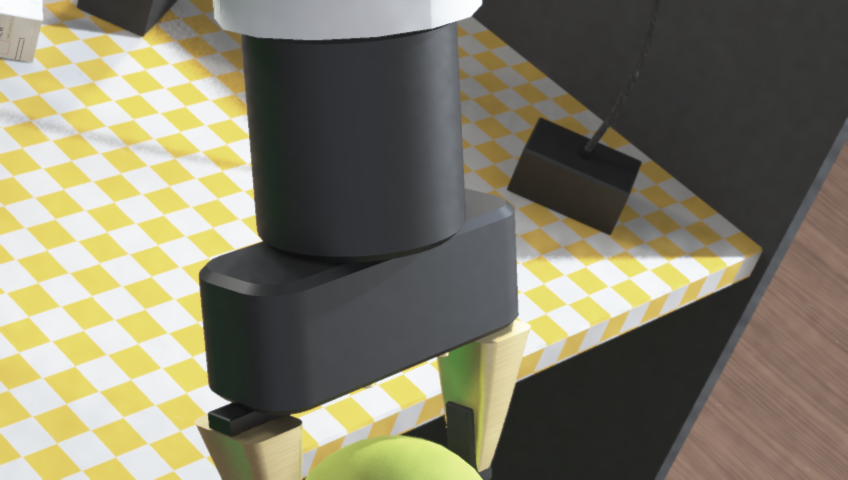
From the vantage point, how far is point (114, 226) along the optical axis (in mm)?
1280

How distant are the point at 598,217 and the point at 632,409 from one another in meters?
0.256

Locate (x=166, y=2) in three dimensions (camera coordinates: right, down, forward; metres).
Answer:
(-0.199, -0.183, 1.493)

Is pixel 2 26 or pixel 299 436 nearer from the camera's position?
pixel 299 436

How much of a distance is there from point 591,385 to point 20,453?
0.687 meters

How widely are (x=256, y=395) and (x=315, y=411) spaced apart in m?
0.607

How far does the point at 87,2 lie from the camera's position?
146.7 cm

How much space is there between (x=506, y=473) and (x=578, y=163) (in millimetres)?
423

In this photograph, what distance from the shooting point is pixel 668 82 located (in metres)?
1.534

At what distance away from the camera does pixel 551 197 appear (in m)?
1.452

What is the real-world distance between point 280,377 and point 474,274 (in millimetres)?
83

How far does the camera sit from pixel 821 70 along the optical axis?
1.435 m

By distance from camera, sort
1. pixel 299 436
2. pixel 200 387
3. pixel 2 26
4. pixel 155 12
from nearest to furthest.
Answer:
pixel 299 436 → pixel 200 387 → pixel 2 26 → pixel 155 12

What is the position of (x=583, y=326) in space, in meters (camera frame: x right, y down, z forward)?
(0.112, 0.061, 1.356)

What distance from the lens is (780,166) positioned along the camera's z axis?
1.481 metres

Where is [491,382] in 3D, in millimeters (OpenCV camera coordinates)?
(23, 49, 667)

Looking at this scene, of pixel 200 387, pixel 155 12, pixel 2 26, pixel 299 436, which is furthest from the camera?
pixel 155 12

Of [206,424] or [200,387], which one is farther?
[200,387]

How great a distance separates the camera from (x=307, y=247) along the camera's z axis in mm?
597

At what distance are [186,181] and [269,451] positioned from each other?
0.765 meters

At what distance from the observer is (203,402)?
117.2 cm

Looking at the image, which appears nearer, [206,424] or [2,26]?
[206,424]

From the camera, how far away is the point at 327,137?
22.97 inches
